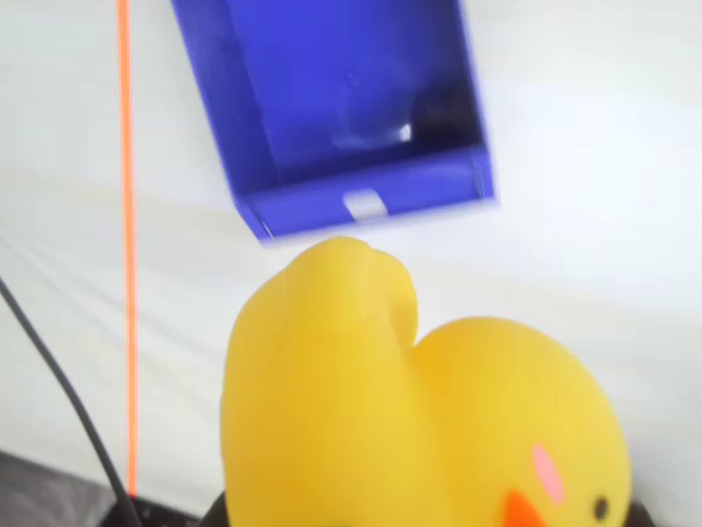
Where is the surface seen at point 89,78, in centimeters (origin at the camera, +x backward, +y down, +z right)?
(-28.2, -12.0, -16.9)

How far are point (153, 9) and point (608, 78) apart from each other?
0.25 metres

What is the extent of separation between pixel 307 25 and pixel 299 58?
16mm

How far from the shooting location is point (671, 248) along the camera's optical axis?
242 millimetres

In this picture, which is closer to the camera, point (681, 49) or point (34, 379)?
point (681, 49)

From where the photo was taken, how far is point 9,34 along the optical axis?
288 mm

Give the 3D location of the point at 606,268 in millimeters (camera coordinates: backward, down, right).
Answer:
(-248, 3, 132)

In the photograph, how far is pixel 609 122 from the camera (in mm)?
234

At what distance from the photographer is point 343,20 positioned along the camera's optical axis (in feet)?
0.78

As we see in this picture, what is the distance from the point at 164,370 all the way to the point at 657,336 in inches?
11.69

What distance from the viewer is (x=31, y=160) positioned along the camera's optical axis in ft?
0.98

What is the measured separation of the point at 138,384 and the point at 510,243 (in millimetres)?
264

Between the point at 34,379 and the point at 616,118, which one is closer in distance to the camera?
the point at 616,118

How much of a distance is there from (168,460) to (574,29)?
364 millimetres

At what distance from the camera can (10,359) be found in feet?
1.13

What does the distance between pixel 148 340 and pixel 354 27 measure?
23.6 cm

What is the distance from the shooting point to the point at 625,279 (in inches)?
9.73

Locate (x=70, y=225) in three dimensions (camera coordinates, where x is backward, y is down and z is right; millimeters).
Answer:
(-301, -27, -197)

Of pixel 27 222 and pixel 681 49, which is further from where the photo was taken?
pixel 27 222

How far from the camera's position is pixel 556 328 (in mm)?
255

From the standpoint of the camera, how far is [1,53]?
0.952 ft
